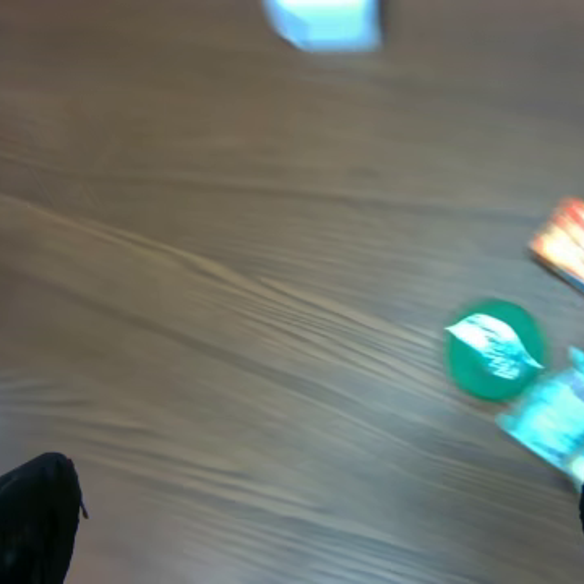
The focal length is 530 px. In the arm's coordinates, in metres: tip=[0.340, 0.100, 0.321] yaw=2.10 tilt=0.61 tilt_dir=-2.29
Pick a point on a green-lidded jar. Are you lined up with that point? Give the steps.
Green-lidded jar: at (495, 349)
Spot straight below the gripper: (428, 394)
Gap right in the image ≈ 0.046 m
Gap up in the image ≈ 0.033 m
Image right, in the arm's axes = (cos(yaw), sin(yaw)) = (cos(2.10), sin(2.10)) = (-0.505, 0.863)
Image up, in the arm's axes = (-sin(yaw), cos(yaw)) = (-0.863, -0.505)
Move = gap right × image right + gap up × image up = 0.046 × (-0.505, 0.863) + 0.033 × (-0.863, -0.505) = (-0.052, 0.023) m
Goal = tip + move = (0.340, 0.100) + (-0.052, 0.023) = (0.288, 0.123) m
Length of the move = √((-0.052)² + 0.023²) = 0.057 m
Lined up (within 0.02 m)? 0.057 ≥ 0.02, so no
